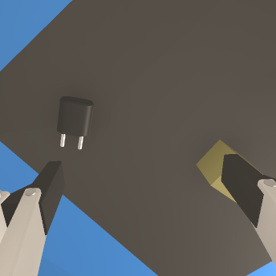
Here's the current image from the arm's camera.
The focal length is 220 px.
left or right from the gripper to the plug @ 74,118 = Left
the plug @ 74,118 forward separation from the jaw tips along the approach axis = 9.7 cm
